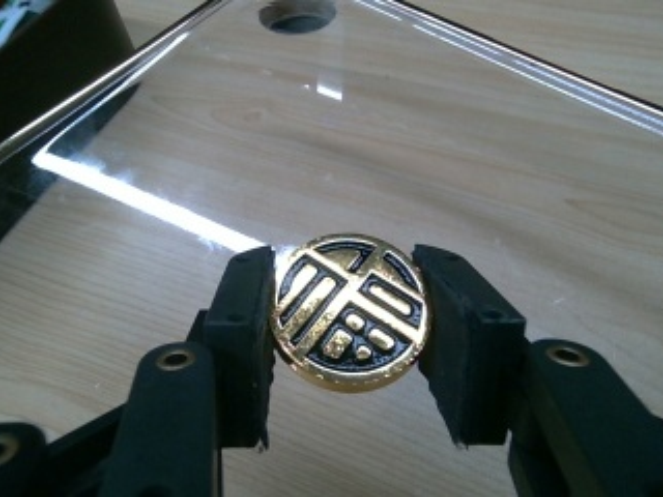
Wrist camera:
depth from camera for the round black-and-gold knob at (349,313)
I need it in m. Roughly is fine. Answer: 0.09 meters
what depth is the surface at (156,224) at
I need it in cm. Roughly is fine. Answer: 20 centimeters
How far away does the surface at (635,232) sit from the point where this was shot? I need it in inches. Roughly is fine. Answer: 8 inches
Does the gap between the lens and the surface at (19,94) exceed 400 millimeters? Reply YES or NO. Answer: NO
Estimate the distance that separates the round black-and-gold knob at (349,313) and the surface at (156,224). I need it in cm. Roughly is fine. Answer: 14 centimeters
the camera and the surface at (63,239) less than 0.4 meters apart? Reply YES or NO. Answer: YES
